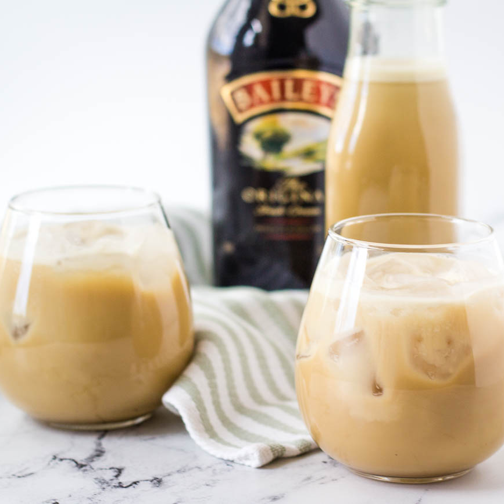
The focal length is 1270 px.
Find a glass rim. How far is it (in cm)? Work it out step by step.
Pixel: (408, 247)
Edge pixels: (328, 232), (493, 233)
Size in pixels = √((493 − 328)² + (233 − 232)²) = 165 px
Physical size ≈ 6.9 cm
Distance from the camera = focal length × physical size / size in pixels = 1270 × 6.9 / 165 = 53.1 cm
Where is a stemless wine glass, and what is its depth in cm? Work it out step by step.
Pixel: (411, 347)
Edge pixels: (411, 214), (411, 482)
Size in pixels = 482 − 214 = 268 px
Physical size ≈ 10.8 cm
Distance from the camera = focal length × physical size / size in pixels = 1270 × 10.8 / 268 = 51.2 cm
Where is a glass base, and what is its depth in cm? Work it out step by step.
Pixel: (412, 479)
Edge pixels: (352, 471), (472, 468)
Size in pixels = √((472 − 352)² + (471 − 468)²) = 120 px
Physical size ≈ 5.0 cm
Distance from the camera = focal length × physical size / size in pixels = 1270 × 5.0 / 120 = 52.9 cm
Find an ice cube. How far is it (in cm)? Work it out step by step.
Pixel: (439, 341)
Edge pixels: (430, 378), (448, 306)
Size in pixels = √((448 − 430)² + (378 − 306)²) = 74 px
Physical size ≈ 3.0 cm
Distance from the camera = focal length × physical size / size in pixels = 1270 × 3.0 / 74 = 51.5 cm
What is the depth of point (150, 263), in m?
0.581
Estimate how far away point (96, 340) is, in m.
0.565
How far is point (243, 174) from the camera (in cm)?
73.6
